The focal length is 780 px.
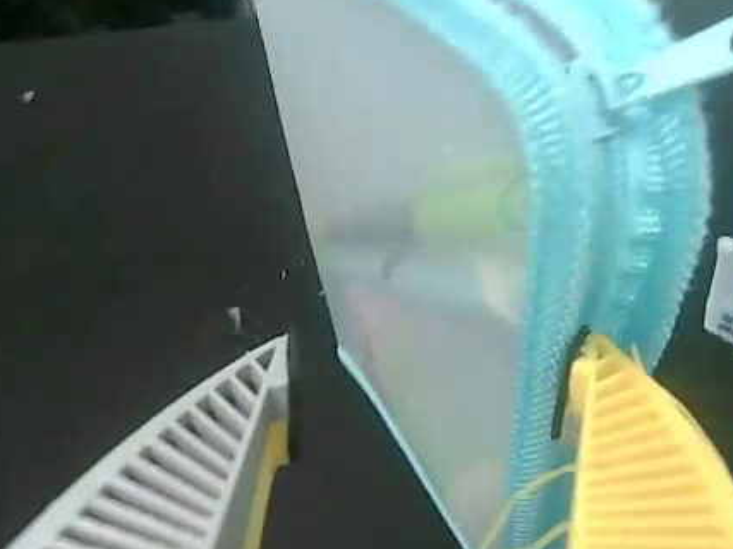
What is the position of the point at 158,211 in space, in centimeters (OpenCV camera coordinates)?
(-10.3, -3.1, 38.9)

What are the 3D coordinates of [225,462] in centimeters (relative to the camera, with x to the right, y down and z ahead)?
(-2.0, 2.6, 11.1)

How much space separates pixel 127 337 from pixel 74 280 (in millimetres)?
44

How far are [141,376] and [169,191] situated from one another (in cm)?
11.4

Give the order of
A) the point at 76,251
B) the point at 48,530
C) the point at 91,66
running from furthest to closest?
the point at 91,66 → the point at 76,251 → the point at 48,530

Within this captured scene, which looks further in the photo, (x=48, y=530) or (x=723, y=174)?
(x=723, y=174)

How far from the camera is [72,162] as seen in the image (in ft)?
1.352

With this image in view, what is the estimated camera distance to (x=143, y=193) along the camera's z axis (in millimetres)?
399

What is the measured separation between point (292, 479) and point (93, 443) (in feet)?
0.255

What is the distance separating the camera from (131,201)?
1.294 ft

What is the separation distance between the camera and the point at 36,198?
393 mm

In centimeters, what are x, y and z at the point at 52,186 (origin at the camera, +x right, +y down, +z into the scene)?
(-15.9, -4.5, 39.9)

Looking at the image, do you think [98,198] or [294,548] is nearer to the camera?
[294,548]

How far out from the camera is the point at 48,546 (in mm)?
93

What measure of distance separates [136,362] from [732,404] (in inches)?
9.84

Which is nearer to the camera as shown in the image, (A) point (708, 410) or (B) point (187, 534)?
(B) point (187, 534)

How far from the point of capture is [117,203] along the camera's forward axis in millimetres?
393

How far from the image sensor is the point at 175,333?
0.340 metres

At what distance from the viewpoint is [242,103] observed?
0.453 meters

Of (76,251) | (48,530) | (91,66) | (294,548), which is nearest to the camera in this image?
(48,530)

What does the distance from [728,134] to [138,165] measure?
0.339m

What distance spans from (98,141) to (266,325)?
160mm

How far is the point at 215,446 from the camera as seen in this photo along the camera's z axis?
11.2 centimetres
